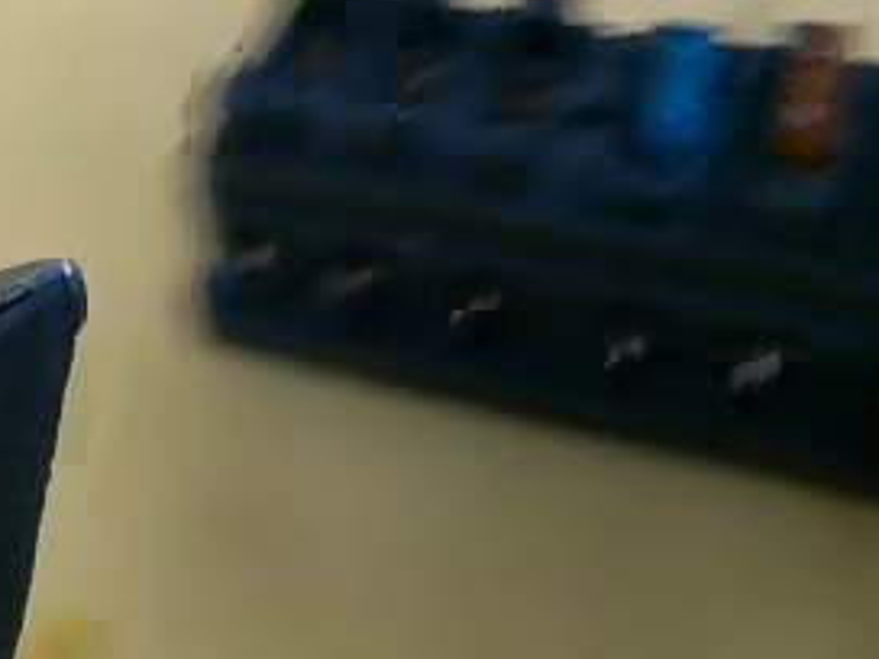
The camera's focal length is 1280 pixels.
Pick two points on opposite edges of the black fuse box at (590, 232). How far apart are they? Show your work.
Physical span ≈ 4.9 cm
Edges: (548, 414), (637, 30)
Span in the image = sqrt((637 - 548)^2 + (414 - 30)^2) = 394 px
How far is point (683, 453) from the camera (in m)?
0.154
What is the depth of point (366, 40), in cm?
16.7
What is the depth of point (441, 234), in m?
0.151
